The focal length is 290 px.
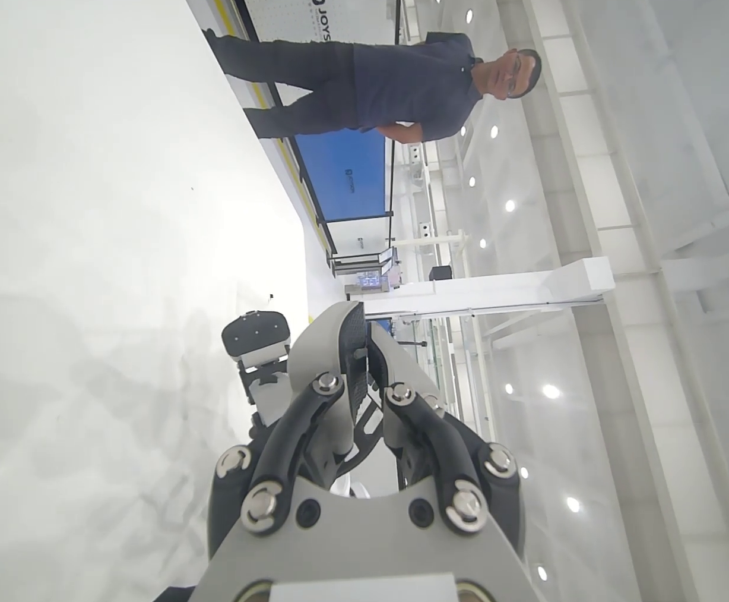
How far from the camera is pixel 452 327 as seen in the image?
17.145 feet

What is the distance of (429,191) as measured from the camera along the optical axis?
521.5 centimetres

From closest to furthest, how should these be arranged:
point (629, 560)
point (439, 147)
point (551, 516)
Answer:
point (629, 560)
point (551, 516)
point (439, 147)

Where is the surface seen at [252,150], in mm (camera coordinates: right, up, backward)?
(-184, 245, -460)

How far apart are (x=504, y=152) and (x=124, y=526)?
5113 mm

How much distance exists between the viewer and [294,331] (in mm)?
581

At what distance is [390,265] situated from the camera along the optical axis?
4297mm

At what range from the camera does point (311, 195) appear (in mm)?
3126

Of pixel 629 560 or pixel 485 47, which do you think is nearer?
pixel 629 560

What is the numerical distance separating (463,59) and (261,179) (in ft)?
3.509

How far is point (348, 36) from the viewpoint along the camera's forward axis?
1783 millimetres

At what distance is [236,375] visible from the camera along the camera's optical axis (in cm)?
32.9

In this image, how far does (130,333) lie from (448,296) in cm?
315.7

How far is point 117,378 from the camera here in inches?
7.19

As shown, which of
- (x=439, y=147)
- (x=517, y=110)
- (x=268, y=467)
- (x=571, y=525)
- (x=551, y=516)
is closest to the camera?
(x=268, y=467)

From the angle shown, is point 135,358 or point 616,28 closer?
point 135,358

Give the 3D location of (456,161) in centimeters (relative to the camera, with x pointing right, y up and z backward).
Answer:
(178.5, 269.1, -541.8)

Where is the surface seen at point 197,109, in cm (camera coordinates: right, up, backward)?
(-19.1, 21.8, -32.2)

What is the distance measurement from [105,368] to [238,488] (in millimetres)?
183

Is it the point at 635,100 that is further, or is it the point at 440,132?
the point at 635,100

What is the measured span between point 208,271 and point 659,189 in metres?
3.251

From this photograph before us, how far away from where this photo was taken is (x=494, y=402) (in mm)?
4491

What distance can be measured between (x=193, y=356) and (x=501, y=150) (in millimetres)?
5079
